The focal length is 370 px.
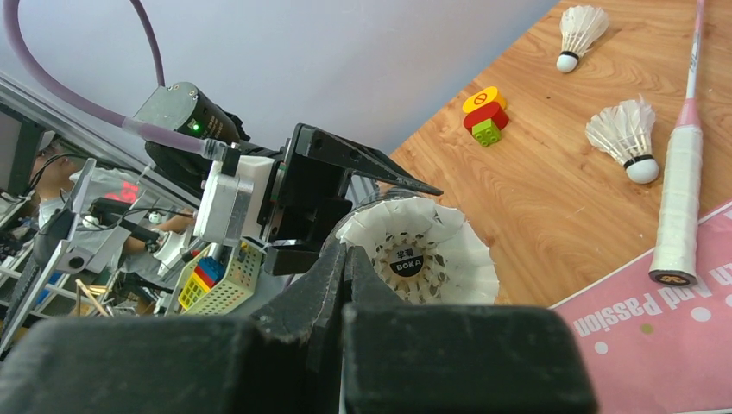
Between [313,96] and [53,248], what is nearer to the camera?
[53,248]

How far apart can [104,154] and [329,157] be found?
24.13 inches

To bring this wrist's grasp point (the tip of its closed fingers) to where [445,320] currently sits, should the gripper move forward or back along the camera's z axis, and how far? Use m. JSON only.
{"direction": "back", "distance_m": 0.115}

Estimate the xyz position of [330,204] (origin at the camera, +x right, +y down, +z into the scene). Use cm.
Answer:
(-2.7, 0.0, 31.0)

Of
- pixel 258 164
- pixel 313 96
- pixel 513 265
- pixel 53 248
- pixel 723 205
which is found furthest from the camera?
pixel 313 96

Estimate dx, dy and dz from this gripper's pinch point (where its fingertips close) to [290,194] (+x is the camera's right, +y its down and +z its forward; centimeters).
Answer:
(-4.8, -2.6, 13.1)

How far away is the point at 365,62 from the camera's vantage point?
2.281 feet

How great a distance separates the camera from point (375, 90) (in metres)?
0.73

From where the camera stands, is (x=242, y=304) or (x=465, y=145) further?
(x=242, y=304)

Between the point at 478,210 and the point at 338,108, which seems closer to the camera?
the point at 478,210

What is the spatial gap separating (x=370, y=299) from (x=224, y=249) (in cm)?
90.3

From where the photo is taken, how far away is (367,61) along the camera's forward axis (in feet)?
2.28

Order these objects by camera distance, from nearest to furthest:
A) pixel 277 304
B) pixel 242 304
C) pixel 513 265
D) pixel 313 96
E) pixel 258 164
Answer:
1. pixel 277 304
2. pixel 258 164
3. pixel 513 265
4. pixel 313 96
5. pixel 242 304

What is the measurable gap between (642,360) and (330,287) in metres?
0.33

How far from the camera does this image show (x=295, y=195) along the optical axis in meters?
0.28

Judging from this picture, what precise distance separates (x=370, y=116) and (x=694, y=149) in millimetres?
525

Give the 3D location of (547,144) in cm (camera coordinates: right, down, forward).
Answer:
(25.4, -8.3, 50.4)

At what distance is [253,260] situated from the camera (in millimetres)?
883

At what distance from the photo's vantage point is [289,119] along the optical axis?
732 mm

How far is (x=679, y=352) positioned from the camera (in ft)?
0.94

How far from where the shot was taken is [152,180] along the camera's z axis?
716mm

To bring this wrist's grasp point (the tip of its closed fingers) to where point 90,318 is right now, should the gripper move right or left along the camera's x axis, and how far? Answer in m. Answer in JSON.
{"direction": "left", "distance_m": 0.020}

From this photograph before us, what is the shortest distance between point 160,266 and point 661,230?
1464 millimetres

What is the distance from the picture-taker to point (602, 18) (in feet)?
1.70

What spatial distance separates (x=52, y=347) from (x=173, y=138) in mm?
242

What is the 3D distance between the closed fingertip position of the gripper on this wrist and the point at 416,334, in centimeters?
11.7

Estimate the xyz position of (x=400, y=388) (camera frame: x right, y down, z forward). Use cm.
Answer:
(0.3, 1.5, 3.0)
